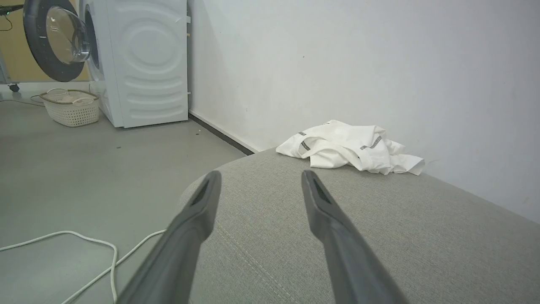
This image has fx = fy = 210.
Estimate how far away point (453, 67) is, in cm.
52.5
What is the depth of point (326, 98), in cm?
80.8
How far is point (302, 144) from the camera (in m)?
0.460
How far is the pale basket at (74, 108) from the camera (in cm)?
126.0
